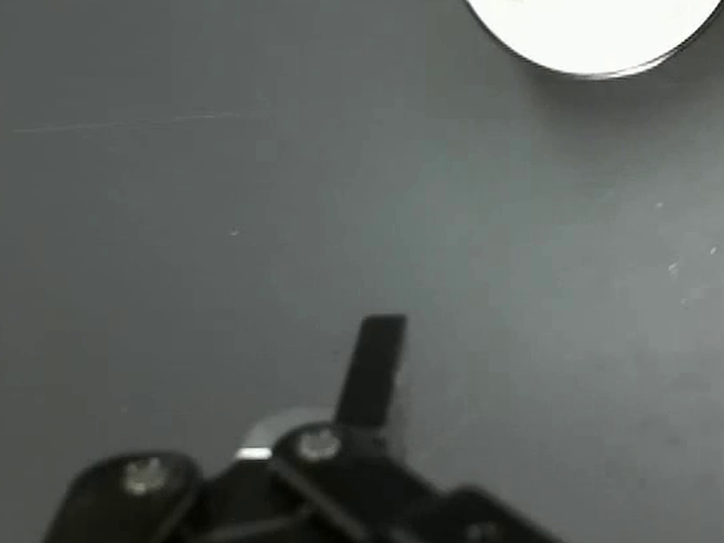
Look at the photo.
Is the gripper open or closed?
It can't be told for sure, as only one finger is clearly visible.
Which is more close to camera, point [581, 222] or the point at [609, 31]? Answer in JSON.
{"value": "point at [609, 31]"}
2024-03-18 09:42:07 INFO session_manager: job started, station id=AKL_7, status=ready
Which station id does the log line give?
The log line gives the station id as AKL_7.
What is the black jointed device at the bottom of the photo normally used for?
Gripping and picking things up
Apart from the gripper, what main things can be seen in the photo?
A round white object with a dark rim and a scratched grey surface are in view.
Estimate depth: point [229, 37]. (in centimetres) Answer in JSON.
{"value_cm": 42.1}
